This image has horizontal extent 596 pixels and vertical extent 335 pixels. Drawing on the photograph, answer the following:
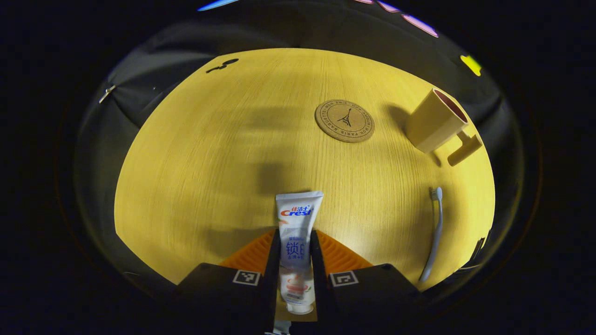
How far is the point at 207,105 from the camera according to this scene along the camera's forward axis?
215mm

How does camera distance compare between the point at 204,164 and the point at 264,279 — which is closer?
the point at 264,279

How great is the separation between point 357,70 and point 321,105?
0.228 meters

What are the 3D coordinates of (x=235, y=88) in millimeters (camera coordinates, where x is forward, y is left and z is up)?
(233, 124, 187)

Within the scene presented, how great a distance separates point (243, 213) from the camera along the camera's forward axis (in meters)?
0.147

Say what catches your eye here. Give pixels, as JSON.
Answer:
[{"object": "cup", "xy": [433, 122]}]

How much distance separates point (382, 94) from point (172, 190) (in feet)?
1.412

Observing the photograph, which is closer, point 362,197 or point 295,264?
point 295,264

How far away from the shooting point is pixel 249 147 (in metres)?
0.179

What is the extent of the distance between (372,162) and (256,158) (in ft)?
0.477

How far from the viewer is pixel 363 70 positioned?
28.7cm

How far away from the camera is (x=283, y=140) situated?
184 mm

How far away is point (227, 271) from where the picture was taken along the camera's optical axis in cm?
6.4

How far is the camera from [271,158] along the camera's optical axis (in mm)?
173

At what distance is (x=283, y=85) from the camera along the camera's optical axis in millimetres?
234

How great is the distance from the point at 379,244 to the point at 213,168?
227 millimetres

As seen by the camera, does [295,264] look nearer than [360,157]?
Yes

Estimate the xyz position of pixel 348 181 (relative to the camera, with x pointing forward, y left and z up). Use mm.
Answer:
(165, -57, -12)
